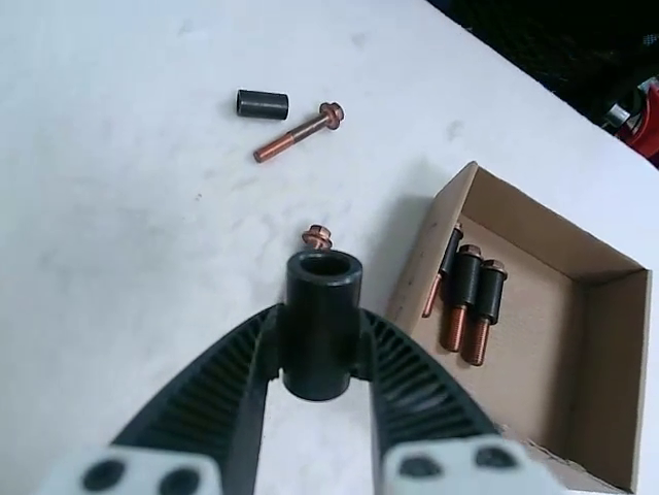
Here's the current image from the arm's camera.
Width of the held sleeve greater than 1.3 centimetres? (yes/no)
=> Yes
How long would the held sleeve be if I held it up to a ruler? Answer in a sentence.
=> It's 4.3 centimetres long.
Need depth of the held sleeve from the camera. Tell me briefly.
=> Approximately 11.6 centimetres.
